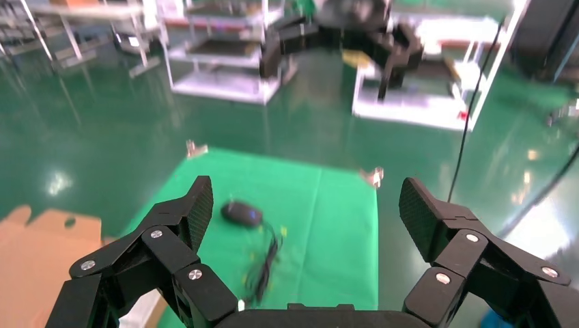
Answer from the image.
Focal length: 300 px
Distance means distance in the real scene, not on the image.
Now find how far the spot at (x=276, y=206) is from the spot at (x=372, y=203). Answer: Roughly 0.243 m in a straight line.
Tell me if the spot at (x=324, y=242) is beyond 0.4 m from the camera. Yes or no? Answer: yes
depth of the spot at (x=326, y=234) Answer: The depth is 0.676 m.
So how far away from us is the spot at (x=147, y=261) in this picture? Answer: Looks like 0.100 m.
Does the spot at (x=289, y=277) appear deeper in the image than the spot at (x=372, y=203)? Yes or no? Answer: no
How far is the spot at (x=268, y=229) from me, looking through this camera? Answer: The depth is 0.679 m.
